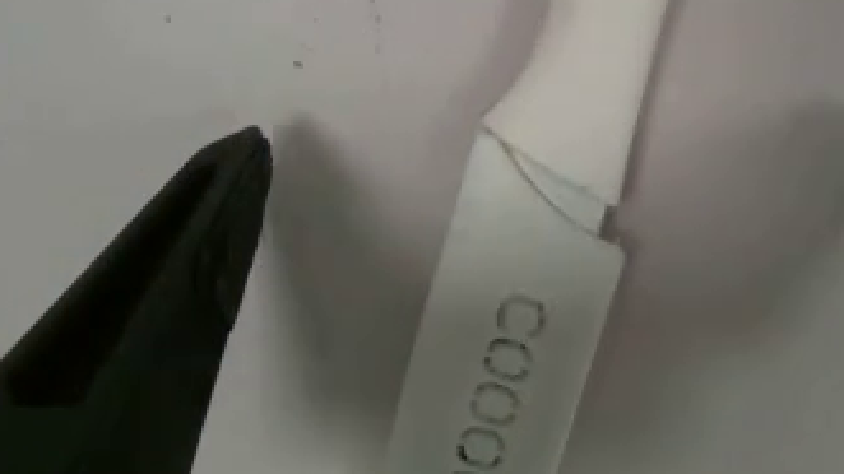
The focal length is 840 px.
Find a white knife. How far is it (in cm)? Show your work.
Pixel: (529, 266)
Edges: (473, 146), (620, 187)
Span in pixels = sqrt((620 - 473)^2 + (187 - 146)^2) = 153 px
Physical span ≈ 2.3 cm
Distance from the camera = focal length * physical span / span in pixels = 840 * 2.3 / 153 = 12.6 cm
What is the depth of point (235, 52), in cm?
13.1
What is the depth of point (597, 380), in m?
0.137
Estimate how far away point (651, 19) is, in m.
0.124
